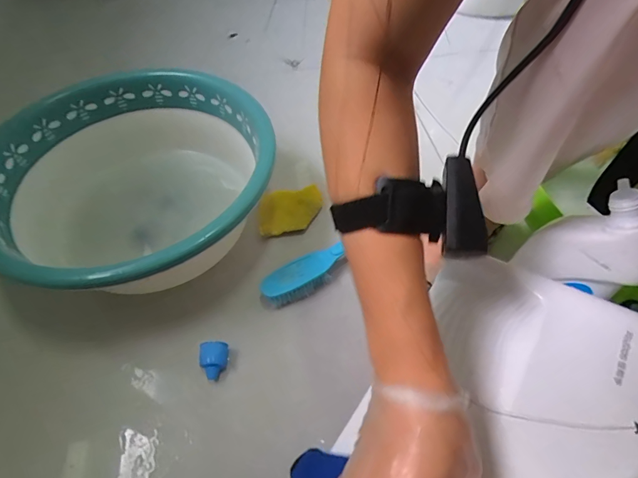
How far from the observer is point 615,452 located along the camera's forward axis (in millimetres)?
244

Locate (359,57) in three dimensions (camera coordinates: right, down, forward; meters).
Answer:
(0.025, -0.110, 0.228)

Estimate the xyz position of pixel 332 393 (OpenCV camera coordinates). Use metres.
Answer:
(0.015, 0.176, 0.427)

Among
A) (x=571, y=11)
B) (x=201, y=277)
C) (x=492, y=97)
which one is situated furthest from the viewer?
(x=201, y=277)

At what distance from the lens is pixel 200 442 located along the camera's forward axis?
1.322 feet

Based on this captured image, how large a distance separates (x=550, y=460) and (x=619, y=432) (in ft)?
0.17

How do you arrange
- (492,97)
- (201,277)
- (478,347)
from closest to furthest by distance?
(492,97)
(478,347)
(201,277)

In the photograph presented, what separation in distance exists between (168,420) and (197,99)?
449 millimetres

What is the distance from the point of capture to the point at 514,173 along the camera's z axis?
0.28 metres

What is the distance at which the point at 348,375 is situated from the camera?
1.428 ft

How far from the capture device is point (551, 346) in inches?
11.53

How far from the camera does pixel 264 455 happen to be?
1.286 ft

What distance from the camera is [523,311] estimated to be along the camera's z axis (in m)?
0.32

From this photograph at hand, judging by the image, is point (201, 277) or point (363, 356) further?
point (201, 277)

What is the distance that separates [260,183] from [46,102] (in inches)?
14.10

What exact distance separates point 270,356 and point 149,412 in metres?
0.14

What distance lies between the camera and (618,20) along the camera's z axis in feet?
0.58

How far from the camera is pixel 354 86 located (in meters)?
0.23

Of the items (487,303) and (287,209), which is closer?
(487,303)

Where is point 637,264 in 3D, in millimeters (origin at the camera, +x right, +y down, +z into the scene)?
(254, 21, 301)

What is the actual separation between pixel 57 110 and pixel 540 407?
678mm

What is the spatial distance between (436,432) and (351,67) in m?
0.22

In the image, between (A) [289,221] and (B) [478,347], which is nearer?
(B) [478,347]
